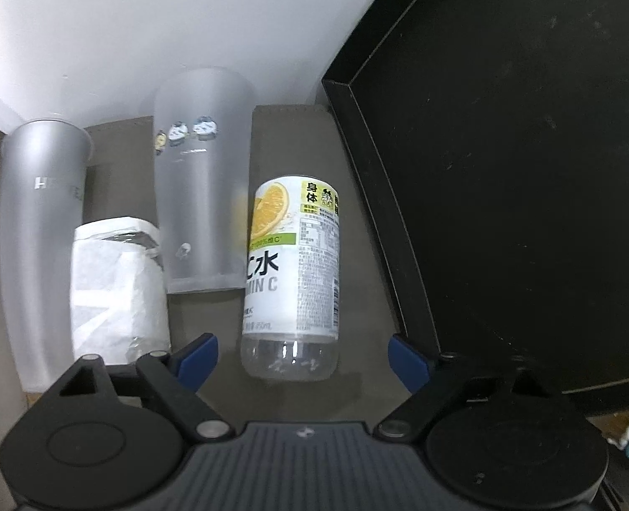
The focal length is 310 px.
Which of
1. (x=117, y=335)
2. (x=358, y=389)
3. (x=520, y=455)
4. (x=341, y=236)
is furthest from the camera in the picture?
(x=341, y=236)

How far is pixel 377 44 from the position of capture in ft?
0.840

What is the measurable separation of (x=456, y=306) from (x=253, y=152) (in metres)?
0.216

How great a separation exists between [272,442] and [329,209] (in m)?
0.163

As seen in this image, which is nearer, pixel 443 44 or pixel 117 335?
pixel 117 335

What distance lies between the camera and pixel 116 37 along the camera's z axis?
0.181 m

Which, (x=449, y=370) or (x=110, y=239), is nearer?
(x=449, y=370)

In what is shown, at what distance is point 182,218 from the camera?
0.587 feet

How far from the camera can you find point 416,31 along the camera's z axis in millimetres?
216

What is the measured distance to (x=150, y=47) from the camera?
20.7cm

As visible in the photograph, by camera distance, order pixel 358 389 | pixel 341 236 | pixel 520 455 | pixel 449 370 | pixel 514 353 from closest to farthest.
pixel 520 455, pixel 449 370, pixel 514 353, pixel 358 389, pixel 341 236

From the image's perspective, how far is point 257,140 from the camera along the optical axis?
0.268 metres

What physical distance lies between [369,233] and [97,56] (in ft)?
1.015

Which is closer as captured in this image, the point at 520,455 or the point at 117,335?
the point at 520,455

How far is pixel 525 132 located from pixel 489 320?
13.7 cm

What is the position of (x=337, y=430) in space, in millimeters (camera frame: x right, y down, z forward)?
(5, 38, 60)

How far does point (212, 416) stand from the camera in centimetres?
6.2

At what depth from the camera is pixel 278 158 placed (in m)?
0.268

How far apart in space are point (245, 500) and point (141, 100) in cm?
34.9

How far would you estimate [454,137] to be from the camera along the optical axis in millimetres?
214

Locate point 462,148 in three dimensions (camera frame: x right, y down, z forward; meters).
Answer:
(0.114, -0.083, 0.210)

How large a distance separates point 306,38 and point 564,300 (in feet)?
1.001

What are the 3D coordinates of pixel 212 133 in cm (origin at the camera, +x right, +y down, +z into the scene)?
(-6.4, -7.8, 17.8)
